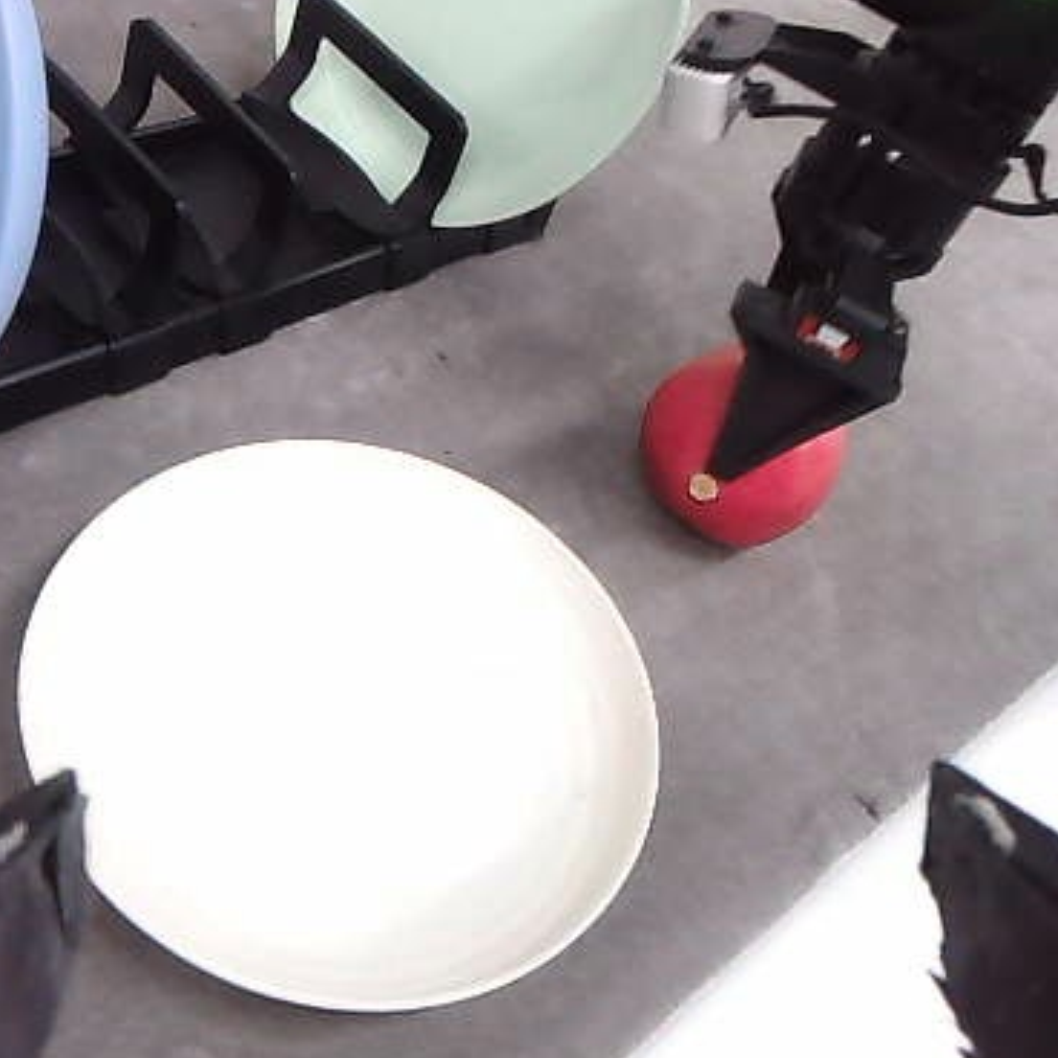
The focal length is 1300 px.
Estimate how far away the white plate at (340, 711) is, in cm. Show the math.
Physical span ≈ 20.1 cm
Opposite edges: (196, 459), (491, 989)
Span in pixels = √((491 − 196)² + (989 − 459)²) = 607 px
Distance from the camera = focal length × physical span / span in pixels = 1300 × 20.1 / 607 = 43.0 cm
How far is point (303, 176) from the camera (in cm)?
57.6
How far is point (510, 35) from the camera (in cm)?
59.3
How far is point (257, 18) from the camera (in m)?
0.688
